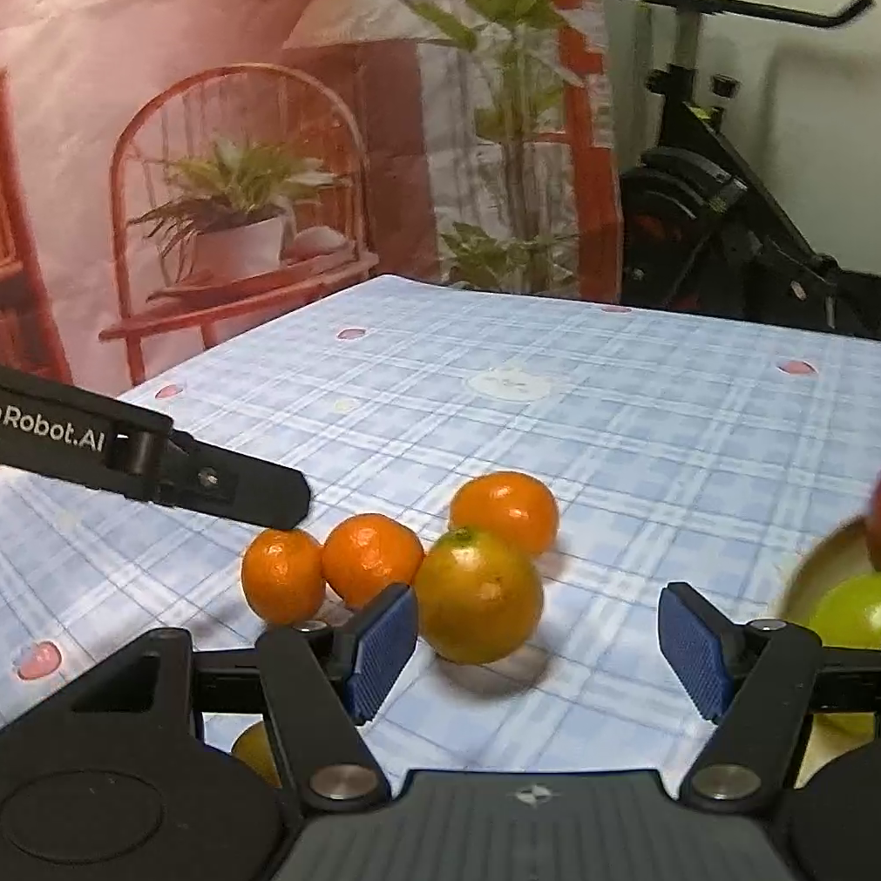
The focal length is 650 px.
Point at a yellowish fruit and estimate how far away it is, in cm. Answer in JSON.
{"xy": [477, 589], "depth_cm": 19.2}
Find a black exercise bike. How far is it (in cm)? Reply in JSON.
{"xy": [710, 239], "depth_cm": 118.2}
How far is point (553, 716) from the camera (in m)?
0.189
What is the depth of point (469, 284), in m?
1.143
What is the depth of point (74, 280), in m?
0.761
